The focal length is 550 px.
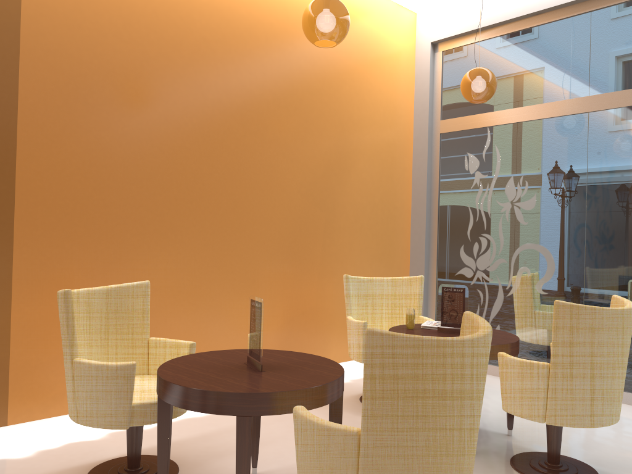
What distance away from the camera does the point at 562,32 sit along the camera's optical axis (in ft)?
16.5

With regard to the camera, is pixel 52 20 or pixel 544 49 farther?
pixel 544 49

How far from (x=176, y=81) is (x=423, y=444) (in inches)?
130

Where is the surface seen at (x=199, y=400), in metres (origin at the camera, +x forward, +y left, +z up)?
(2.20, 0.47, -0.66)

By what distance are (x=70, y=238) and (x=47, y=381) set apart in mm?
926

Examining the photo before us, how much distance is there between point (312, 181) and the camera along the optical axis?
5083 millimetres

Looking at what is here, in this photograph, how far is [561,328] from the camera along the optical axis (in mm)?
2830

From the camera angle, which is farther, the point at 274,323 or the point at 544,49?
the point at 544,49

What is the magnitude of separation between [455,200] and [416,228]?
531 millimetres

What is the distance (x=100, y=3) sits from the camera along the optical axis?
12.2ft

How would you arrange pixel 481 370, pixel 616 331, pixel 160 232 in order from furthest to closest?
pixel 160 232 → pixel 616 331 → pixel 481 370

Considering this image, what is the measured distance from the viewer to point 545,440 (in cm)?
366

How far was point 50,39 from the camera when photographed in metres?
3.50

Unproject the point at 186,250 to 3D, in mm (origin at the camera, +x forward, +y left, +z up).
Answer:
(4187, 994, -106)

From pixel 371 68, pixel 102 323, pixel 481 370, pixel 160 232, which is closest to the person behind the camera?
pixel 481 370

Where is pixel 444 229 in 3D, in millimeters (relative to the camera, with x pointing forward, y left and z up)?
(5904, -1388, 83)

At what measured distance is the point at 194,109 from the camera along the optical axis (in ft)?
13.8

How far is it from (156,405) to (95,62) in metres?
2.34

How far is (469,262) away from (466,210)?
1.80ft

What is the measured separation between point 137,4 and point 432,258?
3.81m

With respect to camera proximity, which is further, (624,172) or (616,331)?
(624,172)

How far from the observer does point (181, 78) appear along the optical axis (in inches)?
163

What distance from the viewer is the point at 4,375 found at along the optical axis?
334 cm
